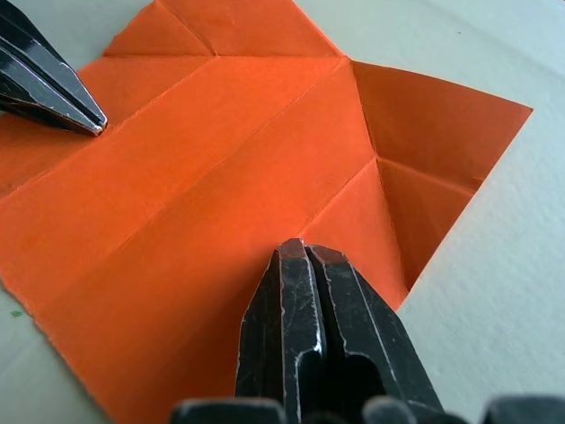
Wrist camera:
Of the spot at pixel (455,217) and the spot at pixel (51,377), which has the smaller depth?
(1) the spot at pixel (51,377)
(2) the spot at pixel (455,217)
(1) the spot at pixel (51,377)
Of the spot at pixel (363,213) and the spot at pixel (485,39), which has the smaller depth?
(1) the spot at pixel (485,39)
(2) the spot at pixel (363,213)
(2) the spot at pixel (363,213)
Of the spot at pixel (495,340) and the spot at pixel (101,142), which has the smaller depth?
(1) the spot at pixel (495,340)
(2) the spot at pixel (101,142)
(1) the spot at pixel (495,340)
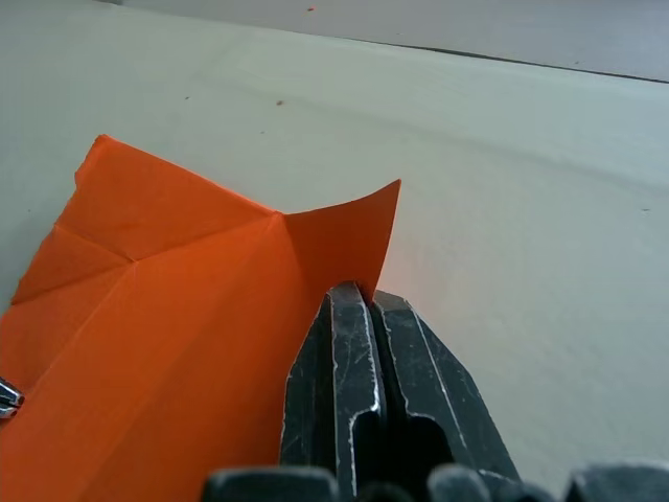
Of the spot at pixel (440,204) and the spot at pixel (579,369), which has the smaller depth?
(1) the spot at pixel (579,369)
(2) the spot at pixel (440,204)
(1) the spot at pixel (579,369)
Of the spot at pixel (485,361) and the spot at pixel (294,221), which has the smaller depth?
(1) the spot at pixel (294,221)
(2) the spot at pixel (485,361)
(2) the spot at pixel (485,361)
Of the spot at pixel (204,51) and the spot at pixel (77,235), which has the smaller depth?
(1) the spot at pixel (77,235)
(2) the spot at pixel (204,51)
(1) the spot at pixel (77,235)
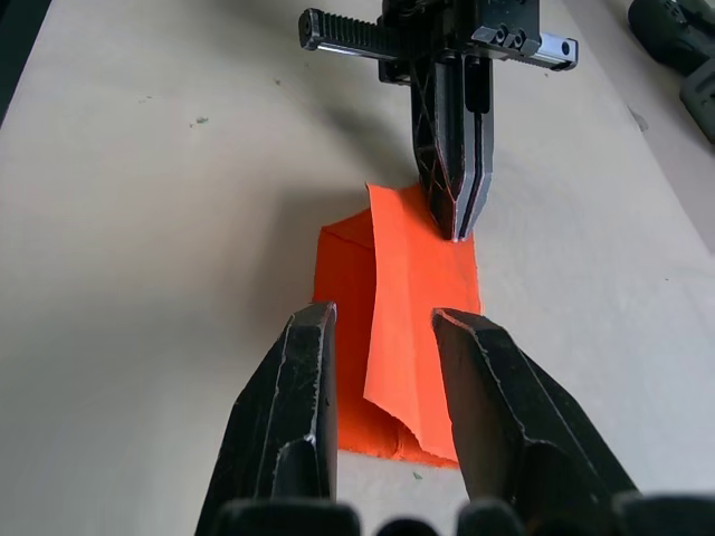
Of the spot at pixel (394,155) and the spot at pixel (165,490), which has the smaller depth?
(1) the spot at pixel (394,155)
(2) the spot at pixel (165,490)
(2) the spot at pixel (165,490)
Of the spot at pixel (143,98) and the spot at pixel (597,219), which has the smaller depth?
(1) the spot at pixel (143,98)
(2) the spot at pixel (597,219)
(1) the spot at pixel (143,98)
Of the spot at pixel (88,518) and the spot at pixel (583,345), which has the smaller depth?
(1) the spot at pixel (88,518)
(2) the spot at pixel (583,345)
(1) the spot at pixel (88,518)
